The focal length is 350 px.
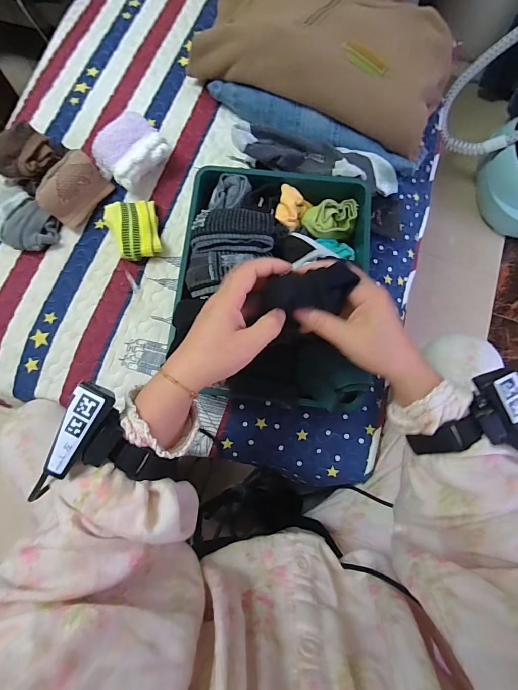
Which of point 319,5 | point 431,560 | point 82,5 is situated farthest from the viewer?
point 82,5

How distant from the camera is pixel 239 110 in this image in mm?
584

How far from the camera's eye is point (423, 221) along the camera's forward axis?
0.60 metres

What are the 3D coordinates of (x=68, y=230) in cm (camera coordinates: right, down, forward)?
(-29.5, -17.8, 54.8)

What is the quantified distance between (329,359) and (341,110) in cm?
41.9

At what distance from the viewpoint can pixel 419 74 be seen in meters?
0.53

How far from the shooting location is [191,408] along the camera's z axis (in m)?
0.33

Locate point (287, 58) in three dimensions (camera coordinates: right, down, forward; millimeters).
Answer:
(42, -428, 528)

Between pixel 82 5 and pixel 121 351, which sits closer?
pixel 121 351

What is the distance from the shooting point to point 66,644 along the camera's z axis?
22.2cm

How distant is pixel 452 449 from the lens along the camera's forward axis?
1.010ft

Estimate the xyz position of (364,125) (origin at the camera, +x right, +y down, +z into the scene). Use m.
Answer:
(0.165, -0.345, 0.555)

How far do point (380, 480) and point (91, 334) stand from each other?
45.0 centimetres

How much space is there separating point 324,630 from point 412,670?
91 millimetres

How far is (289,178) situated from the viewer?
0.48m

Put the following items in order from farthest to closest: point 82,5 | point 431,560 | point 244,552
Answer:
point 82,5 > point 244,552 > point 431,560

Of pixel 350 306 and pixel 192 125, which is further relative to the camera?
pixel 192 125

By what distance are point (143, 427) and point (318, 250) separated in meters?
0.30

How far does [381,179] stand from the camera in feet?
1.73

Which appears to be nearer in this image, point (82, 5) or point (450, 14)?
point (82, 5)

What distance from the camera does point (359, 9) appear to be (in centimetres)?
54.7

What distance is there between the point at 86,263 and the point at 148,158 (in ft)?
0.60

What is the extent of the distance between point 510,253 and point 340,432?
944 millimetres
